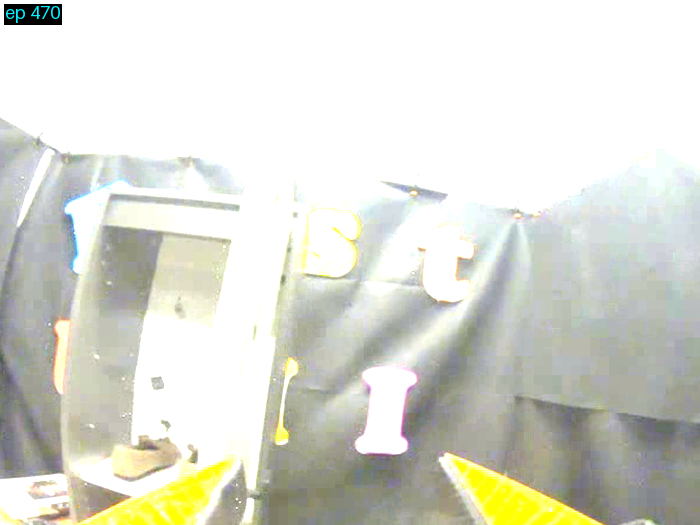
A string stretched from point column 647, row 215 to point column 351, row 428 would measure 40.6 inches.
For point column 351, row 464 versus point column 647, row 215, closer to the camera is point column 647, row 215.
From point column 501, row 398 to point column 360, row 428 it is 17.5 inches.
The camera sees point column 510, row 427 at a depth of 39.4 inches.
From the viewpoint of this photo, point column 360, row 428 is 39.5 inches away.
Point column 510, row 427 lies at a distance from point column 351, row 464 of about 20.2 inches.
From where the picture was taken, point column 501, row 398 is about 40.5 inches away.
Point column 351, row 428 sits 39.4 inches from the camera.
